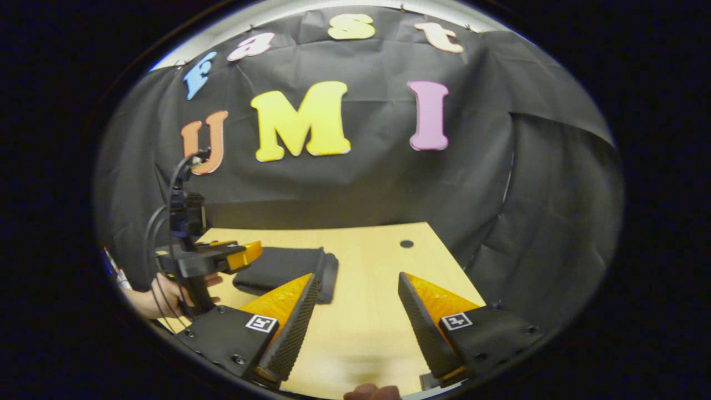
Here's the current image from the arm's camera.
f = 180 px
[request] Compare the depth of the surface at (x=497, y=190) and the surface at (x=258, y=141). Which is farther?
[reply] surface at (x=497, y=190)
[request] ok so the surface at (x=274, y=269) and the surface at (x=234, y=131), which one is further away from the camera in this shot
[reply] surface at (x=234, y=131)
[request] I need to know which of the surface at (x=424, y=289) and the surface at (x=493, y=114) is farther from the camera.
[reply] surface at (x=493, y=114)
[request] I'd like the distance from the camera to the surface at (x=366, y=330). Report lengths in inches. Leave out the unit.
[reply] 12.9
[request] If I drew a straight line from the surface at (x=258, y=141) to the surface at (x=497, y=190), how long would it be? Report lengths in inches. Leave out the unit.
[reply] 44.7
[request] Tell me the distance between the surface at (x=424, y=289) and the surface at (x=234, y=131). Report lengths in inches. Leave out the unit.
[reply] 33.4
